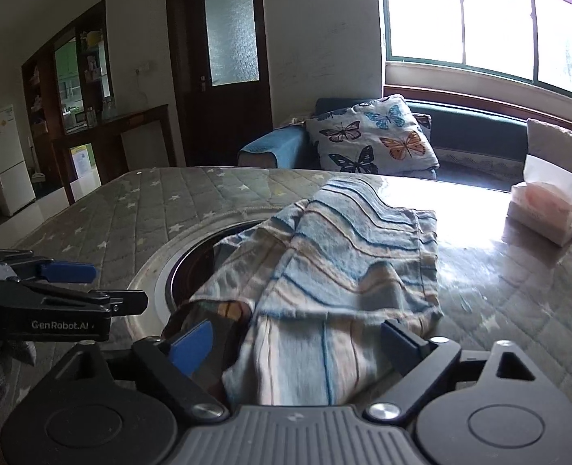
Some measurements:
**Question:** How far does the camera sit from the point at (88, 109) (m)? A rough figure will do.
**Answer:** 1.99 meters

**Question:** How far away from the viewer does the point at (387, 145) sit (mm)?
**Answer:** 1423 millimeters

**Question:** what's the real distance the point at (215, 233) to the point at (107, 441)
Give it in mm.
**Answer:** 395 millimeters

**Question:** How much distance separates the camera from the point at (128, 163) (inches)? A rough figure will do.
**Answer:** 108 inches

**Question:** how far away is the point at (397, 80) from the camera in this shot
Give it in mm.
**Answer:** 2111 millimeters

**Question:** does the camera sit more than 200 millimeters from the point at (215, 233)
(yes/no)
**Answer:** yes

